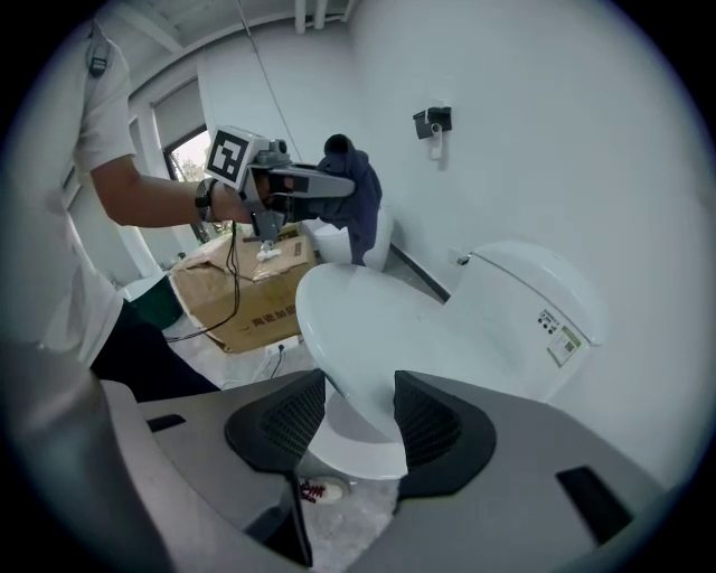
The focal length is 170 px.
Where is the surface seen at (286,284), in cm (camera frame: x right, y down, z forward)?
(-38.2, -2.6, 84.7)

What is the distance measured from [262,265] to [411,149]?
3.902 ft

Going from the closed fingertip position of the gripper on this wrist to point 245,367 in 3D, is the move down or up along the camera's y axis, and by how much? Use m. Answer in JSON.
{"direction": "down", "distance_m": 0.439}

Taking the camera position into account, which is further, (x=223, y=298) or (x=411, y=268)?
(x=411, y=268)

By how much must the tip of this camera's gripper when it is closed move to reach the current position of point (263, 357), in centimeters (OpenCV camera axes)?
(-59.7, 37.4, 83.1)

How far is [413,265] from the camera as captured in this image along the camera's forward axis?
4.596 ft

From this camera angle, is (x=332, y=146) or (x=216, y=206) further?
(x=216, y=206)

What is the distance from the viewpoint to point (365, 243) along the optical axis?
244mm

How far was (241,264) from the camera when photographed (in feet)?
2.827

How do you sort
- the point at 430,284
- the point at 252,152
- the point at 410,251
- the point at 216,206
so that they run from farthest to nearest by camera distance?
the point at 410,251 > the point at 430,284 > the point at 216,206 > the point at 252,152

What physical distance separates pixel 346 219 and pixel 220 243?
42.25 inches

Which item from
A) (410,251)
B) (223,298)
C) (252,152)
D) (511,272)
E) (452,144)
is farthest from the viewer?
(410,251)

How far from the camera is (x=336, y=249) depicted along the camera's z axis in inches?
50.72

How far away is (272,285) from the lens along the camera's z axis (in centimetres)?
82.2

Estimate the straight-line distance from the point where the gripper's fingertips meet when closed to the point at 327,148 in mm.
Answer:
214

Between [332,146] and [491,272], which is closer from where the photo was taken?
[332,146]

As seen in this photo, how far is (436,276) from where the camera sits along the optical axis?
1.121 m

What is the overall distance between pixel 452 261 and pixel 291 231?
3.903 ft

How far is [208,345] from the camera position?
1.063 m

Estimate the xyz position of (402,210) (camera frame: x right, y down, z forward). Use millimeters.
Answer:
(356, -659, 1315)

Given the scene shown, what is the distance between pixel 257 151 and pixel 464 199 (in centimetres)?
85.1

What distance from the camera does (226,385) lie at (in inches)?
31.19

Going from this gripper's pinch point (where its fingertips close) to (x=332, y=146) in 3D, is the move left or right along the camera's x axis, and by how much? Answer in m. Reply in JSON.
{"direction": "left", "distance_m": 0.022}

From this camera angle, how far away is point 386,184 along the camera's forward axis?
1411 mm

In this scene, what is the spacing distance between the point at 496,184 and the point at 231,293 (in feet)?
4.255

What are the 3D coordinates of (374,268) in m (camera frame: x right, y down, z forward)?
(0.125, -0.184, 1.424)

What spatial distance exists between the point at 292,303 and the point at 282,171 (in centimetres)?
83.5
